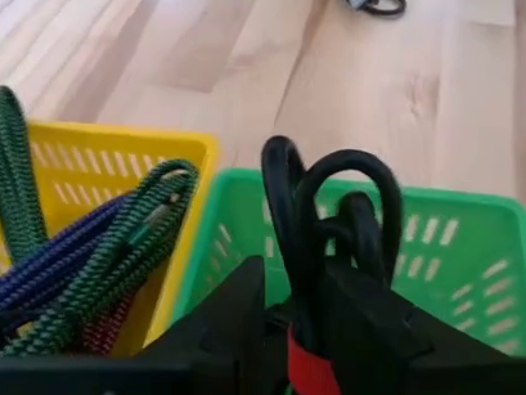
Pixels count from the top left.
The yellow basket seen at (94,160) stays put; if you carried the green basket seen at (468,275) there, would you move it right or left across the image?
Left.
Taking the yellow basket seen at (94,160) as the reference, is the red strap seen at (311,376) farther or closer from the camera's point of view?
Closer.
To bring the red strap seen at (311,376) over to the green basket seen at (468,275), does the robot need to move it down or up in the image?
Up.
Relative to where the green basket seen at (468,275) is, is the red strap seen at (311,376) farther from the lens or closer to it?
Closer.
